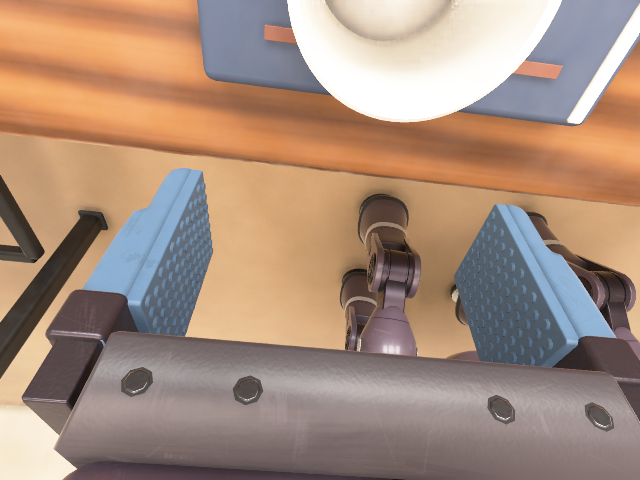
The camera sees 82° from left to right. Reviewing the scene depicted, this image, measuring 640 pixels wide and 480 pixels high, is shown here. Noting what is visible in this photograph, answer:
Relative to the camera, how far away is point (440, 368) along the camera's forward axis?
6.7 cm

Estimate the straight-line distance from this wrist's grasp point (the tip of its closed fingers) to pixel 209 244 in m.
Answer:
0.049

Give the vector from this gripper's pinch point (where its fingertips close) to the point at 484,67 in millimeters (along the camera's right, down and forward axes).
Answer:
(57, -64, 13)

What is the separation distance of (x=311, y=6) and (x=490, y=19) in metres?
0.076

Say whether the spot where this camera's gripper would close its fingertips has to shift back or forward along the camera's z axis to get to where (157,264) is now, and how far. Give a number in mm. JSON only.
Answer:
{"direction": "back", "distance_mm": 45}

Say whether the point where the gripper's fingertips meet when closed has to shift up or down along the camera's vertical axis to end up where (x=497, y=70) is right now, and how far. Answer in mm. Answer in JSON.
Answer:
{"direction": "up", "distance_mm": 60}

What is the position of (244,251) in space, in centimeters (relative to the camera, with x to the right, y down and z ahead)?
(-21.0, 3.2, 101.8)

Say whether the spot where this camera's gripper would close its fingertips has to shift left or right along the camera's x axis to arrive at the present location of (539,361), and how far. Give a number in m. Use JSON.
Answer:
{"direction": "right", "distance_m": 0.047}

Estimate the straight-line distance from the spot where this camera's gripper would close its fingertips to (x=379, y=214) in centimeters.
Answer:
65.4

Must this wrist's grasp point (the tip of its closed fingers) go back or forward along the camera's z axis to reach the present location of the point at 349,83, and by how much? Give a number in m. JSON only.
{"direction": "forward", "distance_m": 0.020}

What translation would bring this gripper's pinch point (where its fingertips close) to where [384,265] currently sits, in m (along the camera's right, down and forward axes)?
(0.097, 0.045, 0.466)

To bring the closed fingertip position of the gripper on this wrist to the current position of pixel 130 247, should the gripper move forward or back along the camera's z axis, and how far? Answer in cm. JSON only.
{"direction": "back", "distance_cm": 4.4}

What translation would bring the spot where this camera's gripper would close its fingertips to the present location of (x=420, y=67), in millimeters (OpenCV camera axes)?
(40, -79, 44)

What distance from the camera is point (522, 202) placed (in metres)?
0.876

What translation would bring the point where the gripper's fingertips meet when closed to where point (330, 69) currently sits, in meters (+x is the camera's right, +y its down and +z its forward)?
(-0.004, -0.063, 0.013)

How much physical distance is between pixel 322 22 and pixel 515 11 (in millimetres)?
80

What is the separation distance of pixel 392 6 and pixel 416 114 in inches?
3.60

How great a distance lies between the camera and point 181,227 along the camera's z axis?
9.8 centimetres

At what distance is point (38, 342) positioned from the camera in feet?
4.575

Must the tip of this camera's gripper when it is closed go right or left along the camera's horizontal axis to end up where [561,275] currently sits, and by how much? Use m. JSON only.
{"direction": "right", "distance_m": 0.056}
